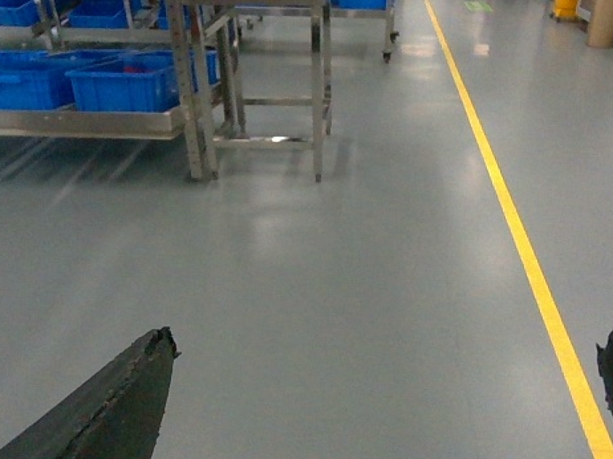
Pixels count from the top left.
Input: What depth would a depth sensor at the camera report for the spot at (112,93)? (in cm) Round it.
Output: 212
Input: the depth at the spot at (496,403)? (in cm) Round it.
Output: 130
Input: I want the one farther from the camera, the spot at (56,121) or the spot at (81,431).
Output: spot at (56,121)
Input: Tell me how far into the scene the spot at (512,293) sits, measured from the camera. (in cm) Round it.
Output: 167
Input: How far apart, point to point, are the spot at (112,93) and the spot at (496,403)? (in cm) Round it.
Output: 176
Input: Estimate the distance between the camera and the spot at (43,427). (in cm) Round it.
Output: 7
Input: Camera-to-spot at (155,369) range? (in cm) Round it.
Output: 9
